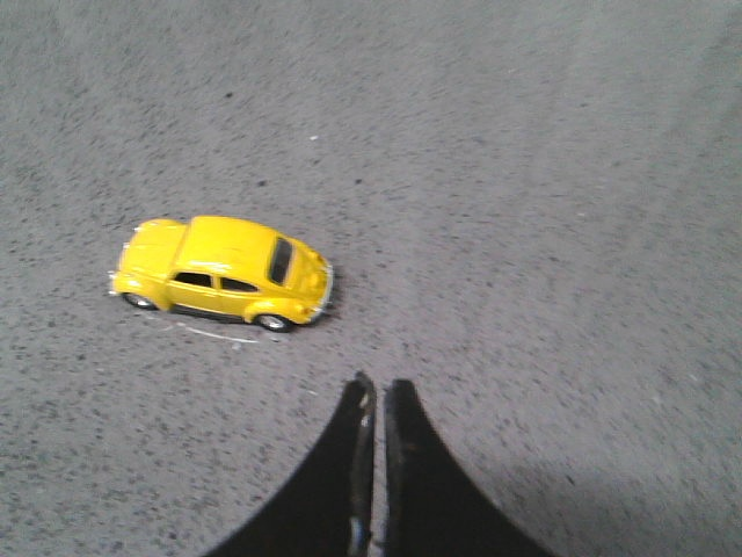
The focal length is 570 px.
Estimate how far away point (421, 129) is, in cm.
38.7
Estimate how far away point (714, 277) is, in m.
0.319
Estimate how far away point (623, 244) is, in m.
0.331
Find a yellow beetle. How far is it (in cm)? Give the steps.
Position in the image: (212, 266)
Opposite edges: (122, 251), (331, 288)
Span in the image = sqrt((331 - 122)^2 + (288 - 251)^2) = 212 px
Actual span ≈ 10.7 cm
Depth = focal length * actual span / span in the image = 570 * 10.7 / 212 = 28.8 cm
